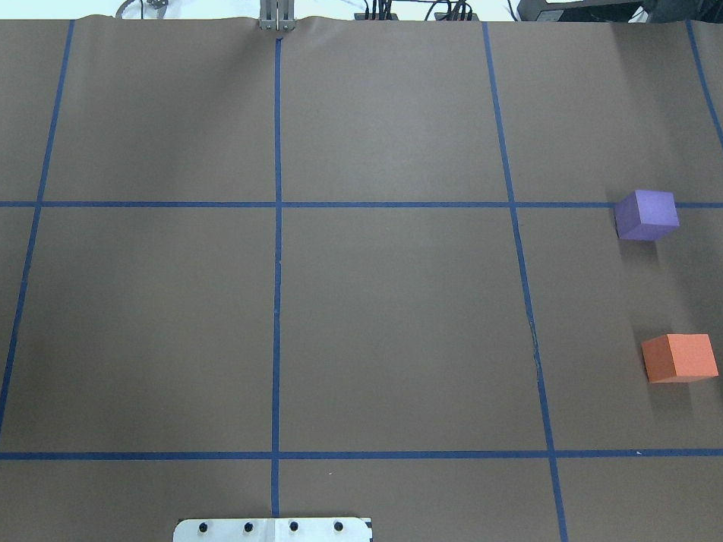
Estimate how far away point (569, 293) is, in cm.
85.2
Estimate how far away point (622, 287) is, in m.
0.85
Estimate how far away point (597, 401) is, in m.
0.79
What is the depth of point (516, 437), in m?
0.77
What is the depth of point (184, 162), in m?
0.93
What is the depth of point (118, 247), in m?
0.87
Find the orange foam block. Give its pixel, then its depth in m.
(677, 357), 0.755 m
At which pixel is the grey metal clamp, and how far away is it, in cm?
(159, 3), 117.5 cm
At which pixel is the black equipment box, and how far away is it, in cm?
(531, 8), 114.2 cm
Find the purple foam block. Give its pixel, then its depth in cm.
(640, 215), 83.6 cm
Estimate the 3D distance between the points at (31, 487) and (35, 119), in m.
0.62
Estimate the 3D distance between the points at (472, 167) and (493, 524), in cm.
56.9
